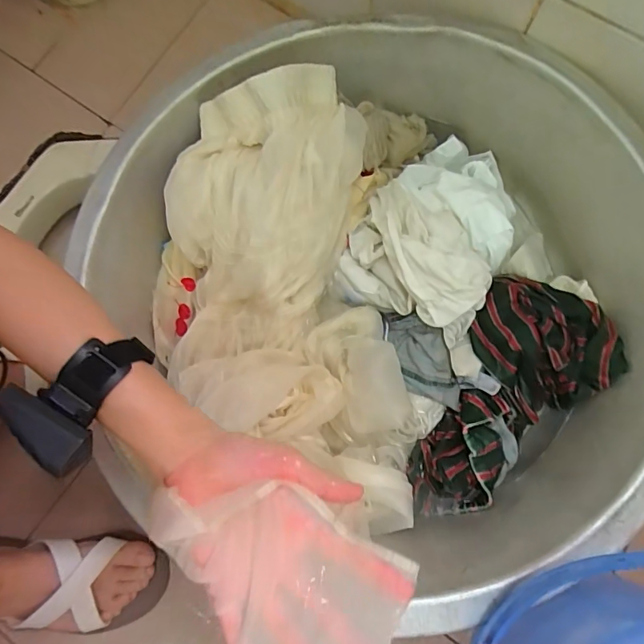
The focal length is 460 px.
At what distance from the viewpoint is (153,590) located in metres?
0.546

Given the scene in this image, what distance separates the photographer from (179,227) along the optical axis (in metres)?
0.515

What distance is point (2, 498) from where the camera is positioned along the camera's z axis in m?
0.562

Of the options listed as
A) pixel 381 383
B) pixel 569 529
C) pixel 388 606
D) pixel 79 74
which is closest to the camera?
pixel 388 606

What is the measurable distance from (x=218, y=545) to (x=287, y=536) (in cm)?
4.6

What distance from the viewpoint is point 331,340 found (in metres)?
0.557

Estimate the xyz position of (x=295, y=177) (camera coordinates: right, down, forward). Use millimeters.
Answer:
(-29, -159, 500)

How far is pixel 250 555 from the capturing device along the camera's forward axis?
306mm

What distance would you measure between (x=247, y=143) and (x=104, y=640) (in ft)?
1.951

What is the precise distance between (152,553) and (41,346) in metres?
0.328

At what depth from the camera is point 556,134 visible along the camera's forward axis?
1.760 feet

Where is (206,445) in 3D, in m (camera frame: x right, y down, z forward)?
(-0.084, 0.089, 0.330)

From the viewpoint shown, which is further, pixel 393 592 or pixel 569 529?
pixel 569 529

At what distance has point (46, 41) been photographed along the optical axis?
73.8cm

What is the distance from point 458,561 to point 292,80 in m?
0.515

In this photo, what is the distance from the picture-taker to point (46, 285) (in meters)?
0.316

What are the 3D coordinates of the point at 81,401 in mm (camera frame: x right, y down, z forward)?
(-172, 57, 325)

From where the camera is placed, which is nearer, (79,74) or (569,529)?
(569,529)

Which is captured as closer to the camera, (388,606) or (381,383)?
(388,606)

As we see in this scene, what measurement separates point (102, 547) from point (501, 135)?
0.702 metres

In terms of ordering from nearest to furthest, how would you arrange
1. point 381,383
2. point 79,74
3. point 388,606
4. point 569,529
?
point 388,606 < point 569,529 < point 381,383 < point 79,74

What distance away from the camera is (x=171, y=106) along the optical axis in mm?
515

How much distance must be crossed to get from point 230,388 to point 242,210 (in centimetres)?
19.3
